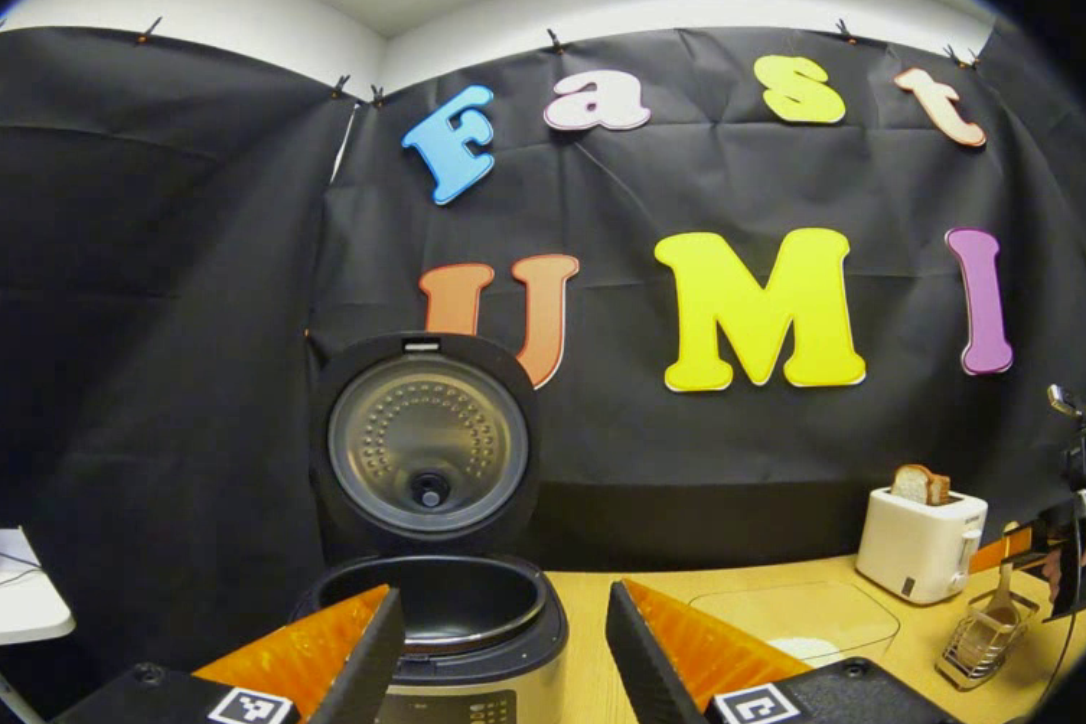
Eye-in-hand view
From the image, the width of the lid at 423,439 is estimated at 0.211 metres.
